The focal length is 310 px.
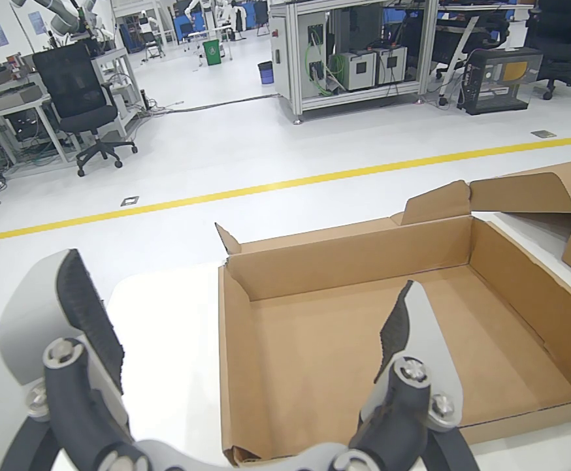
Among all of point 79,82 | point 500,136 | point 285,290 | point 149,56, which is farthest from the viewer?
point 149,56

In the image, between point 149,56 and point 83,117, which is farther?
point 149,56

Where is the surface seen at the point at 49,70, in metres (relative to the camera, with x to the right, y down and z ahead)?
(-2.071, -1.479, 2.541)

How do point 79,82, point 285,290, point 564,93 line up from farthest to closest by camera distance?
point 564,93, point 79,82, point 285,290

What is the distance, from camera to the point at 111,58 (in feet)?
10.458

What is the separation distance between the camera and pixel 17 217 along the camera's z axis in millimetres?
2194

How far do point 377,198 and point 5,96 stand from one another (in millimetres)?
3556

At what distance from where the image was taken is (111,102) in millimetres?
2885

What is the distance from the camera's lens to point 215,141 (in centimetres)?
293.9

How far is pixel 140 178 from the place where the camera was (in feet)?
8.187

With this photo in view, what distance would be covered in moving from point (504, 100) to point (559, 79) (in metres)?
0.434

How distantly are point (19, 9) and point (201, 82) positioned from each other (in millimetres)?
2340

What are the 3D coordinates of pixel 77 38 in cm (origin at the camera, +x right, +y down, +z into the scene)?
(-216.5, -208.9, 308.2)

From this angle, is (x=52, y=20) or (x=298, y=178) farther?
(x=52, y=20)

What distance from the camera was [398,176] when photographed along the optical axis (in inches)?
83.15

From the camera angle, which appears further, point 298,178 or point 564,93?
point 564,93

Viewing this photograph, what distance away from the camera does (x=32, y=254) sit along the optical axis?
1.756 meters

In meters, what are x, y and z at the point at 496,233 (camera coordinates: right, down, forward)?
(0.237, -0.002, 0.382)

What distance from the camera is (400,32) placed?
334.1 centimetres

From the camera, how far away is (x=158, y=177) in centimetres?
245.7

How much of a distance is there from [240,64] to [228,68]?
0.686ft

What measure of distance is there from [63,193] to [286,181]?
1907mm

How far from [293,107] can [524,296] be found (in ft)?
9.752
